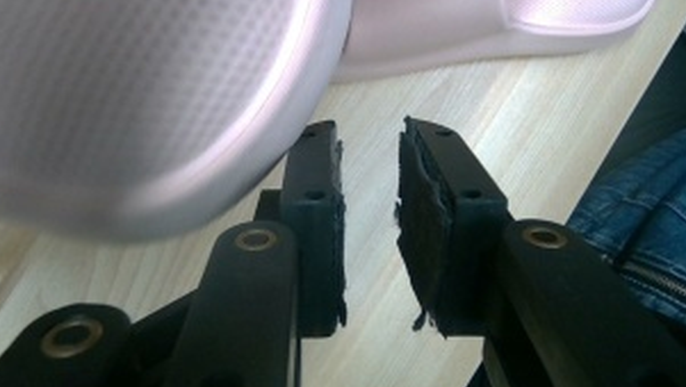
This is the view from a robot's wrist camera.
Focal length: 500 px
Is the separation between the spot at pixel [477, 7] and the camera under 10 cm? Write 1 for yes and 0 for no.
0
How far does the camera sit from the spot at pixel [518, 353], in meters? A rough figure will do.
0.08 m or so.
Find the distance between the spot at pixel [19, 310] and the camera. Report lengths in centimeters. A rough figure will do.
It's roughly 28 cm from the lens.
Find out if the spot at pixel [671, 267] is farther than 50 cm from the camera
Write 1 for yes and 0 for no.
0
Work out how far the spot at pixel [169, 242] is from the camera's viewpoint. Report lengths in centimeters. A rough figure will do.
29 cm, roughly.
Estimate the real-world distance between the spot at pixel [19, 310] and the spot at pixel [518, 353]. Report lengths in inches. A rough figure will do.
That's roughly 12 in.
